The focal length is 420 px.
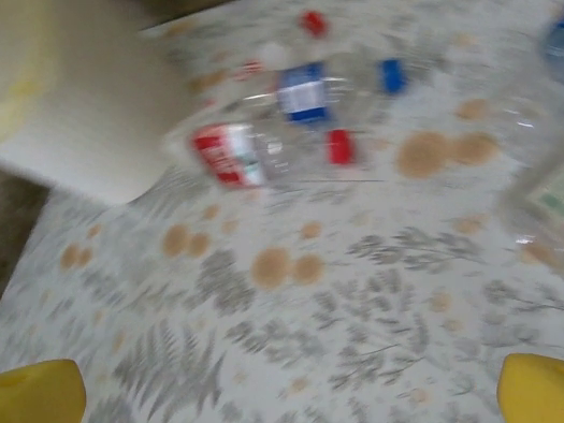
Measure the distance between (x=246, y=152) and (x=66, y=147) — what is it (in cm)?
21.1

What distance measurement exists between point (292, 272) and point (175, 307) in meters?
0.15

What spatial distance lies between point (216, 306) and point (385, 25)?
34.5 centimetres

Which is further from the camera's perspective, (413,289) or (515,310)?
(413,289)

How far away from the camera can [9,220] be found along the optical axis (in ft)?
2.40

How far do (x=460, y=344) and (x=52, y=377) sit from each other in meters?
0.27

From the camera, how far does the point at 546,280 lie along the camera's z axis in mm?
274

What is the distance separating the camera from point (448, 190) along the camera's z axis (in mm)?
337

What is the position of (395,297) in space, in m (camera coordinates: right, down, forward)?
(0.089, 0.067, 0.325)

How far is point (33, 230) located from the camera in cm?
69.8

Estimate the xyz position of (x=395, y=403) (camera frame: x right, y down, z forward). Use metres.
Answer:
(0.081, 0.137, 0.294)

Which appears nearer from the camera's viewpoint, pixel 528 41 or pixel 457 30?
pixel 528 41

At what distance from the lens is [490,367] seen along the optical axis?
0.891ft

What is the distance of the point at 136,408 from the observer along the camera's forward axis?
0.42m

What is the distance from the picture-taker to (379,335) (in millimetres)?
320

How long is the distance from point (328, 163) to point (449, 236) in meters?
0.14

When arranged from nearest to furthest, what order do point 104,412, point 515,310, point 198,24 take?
1. point 515,310
2. point 104,412
3. point 198,24

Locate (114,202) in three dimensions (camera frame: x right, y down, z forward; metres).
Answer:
(-0.229, -0.012, 0.574)

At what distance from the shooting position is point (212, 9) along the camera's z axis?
0.67 meters

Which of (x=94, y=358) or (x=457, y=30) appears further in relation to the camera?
(x=94, y=358)

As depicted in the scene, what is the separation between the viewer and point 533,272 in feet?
0.92

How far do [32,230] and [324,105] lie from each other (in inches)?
24.69

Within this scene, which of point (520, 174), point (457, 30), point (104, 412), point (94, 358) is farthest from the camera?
point (94, 358)
